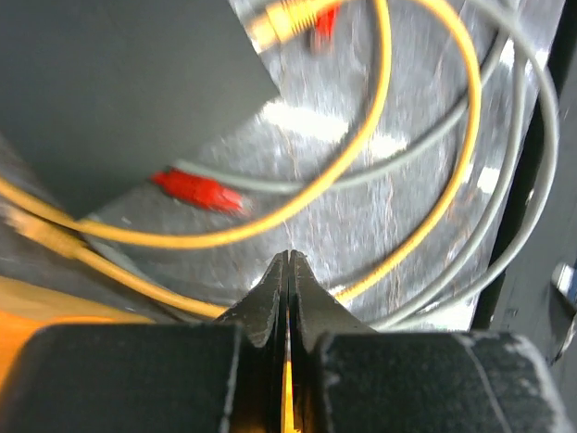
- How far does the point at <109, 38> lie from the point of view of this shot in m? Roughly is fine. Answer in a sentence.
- The distance from the camera to the point at <109, 38> is 0.13 m.
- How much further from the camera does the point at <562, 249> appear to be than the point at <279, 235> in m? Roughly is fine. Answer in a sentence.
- Relative to the camera, the point at <562, 249> is deeper than the point at <279, 235> by 0.05 m.
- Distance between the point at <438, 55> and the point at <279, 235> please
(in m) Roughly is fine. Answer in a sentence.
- The estimated distance from the point at <279, 235> to the point at <438, 55> is 0.14 m.
